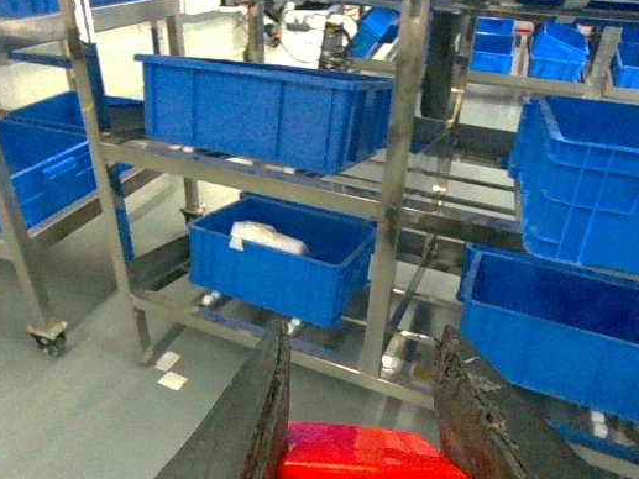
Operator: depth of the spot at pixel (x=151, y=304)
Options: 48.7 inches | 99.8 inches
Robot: 48.7 inches
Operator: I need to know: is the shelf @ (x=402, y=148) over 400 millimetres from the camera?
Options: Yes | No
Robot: Yes
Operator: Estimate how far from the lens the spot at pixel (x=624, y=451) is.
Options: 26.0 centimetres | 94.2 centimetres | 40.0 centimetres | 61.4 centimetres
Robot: 94.2 centimetres
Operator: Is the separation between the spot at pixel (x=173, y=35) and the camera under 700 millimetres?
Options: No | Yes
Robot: No
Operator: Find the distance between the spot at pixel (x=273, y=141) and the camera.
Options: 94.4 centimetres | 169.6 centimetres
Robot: 94.4 centimetres
